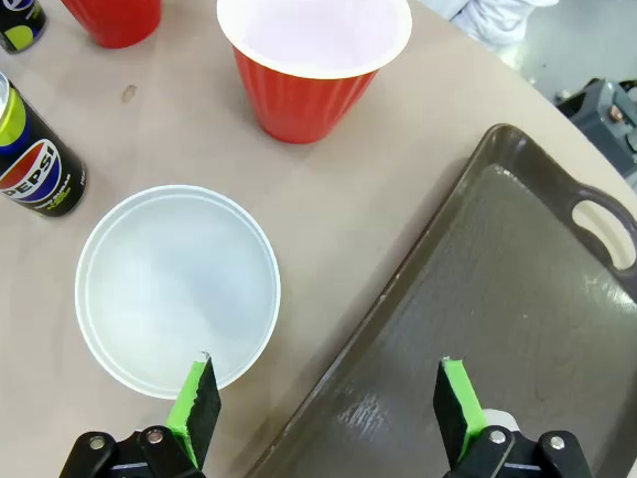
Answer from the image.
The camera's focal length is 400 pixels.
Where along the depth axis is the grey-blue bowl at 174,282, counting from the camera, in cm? 24 cm
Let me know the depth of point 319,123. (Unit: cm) 23 cm
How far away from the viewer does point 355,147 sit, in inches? 11 in
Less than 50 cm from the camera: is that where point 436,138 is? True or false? true
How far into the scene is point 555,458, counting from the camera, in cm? 7 cm
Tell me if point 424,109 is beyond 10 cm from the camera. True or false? true
